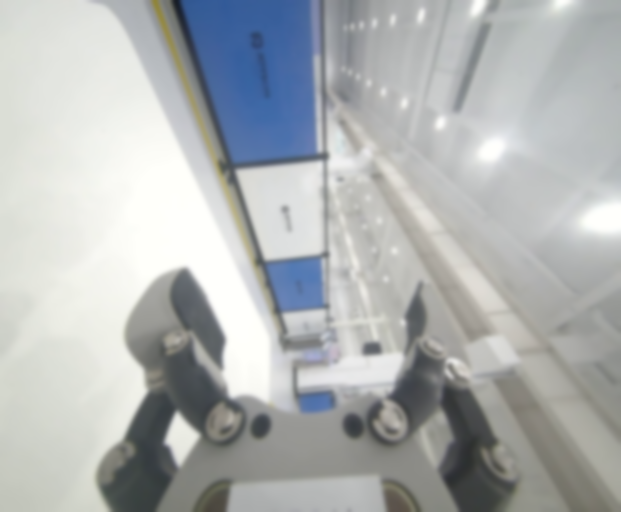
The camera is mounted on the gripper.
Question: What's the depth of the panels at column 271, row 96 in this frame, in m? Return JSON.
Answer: {"estimate_m": 1.91}

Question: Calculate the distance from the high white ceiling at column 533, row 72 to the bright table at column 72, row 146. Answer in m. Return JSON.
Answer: {"estimate_m": 3.93}

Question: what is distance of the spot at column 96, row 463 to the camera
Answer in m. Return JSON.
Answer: {"estimate_m": 0.19}

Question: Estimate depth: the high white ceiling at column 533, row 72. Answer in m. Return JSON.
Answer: {"estimate_m": 2.20}

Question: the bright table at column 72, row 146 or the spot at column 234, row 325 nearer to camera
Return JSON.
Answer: {"estimate": "bright table at column 72, row 146"}

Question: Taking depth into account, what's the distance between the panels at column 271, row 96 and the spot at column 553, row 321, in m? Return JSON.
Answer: {"estimate_m": 3.83}

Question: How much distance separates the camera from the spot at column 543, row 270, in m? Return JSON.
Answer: {"estimate_m": 2.49}

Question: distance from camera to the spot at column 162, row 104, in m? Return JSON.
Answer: {"estimate_m": 1.39}

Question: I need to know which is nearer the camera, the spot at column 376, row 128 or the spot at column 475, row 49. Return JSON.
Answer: {"estimate": "spot at column 475, row 49"}

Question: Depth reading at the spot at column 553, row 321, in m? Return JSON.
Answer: {"estimate_m": 2.43}

